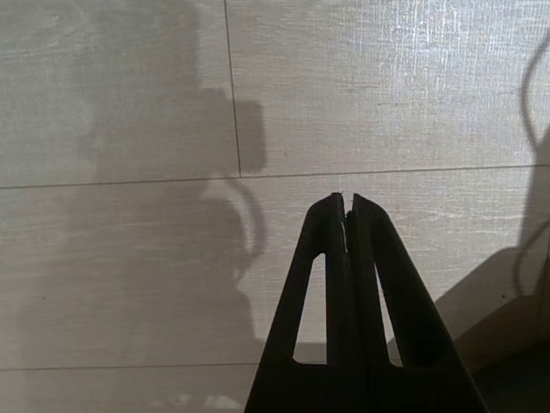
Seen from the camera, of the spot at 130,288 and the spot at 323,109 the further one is the spot at 130,288.
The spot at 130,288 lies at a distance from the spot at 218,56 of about 238 mm.
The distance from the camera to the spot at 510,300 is 484 mm.
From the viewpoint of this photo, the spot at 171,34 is 431 mm away.
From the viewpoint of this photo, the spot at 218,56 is 434 mm away.
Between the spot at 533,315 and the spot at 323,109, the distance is 289 mm.
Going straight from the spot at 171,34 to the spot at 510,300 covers 394 mm.
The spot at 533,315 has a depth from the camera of 487 mm.
